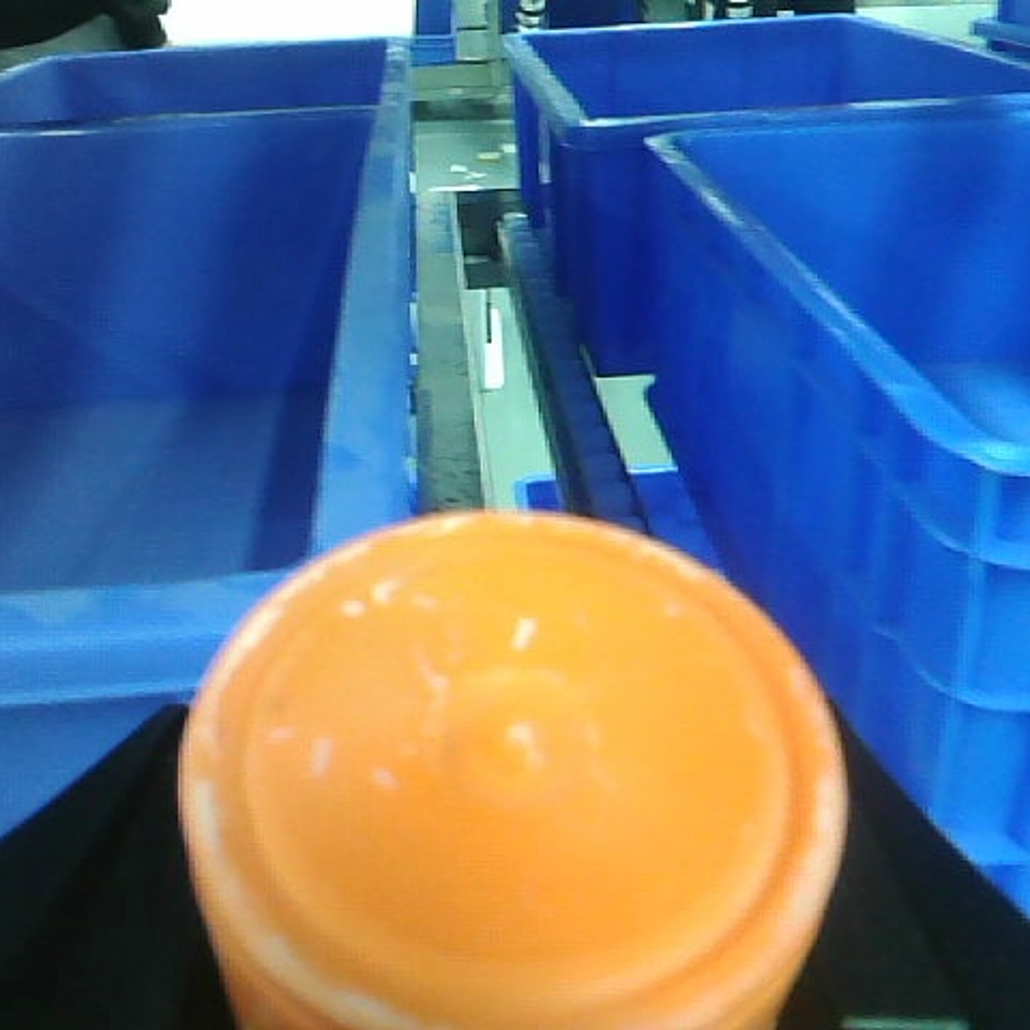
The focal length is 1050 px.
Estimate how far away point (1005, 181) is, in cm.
61.9
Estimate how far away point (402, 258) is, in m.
0.376
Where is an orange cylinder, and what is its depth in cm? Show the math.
Location: (509, 741)
Edge pixels: (181, 770), (844, 770)
Apparent size = 844 − 181 = 663 px
True size ≈ 5.1 cm
Distance = focal length × true size ÷ apparent size = 1050 × 5.1 ÷ 663 = 8.1 cm
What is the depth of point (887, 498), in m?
0.310
